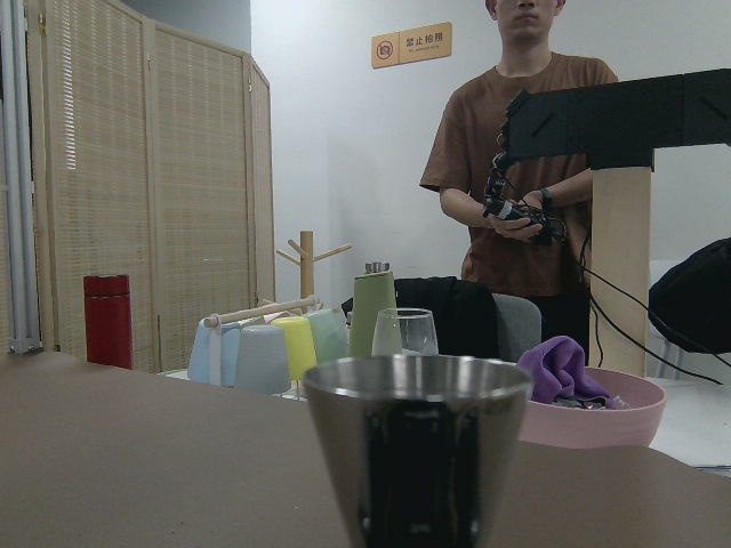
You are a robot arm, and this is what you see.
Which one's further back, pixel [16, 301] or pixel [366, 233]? pixel [366, 233]
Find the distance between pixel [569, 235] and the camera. 53.0 inches
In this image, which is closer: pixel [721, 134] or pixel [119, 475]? pixel [119, 475]
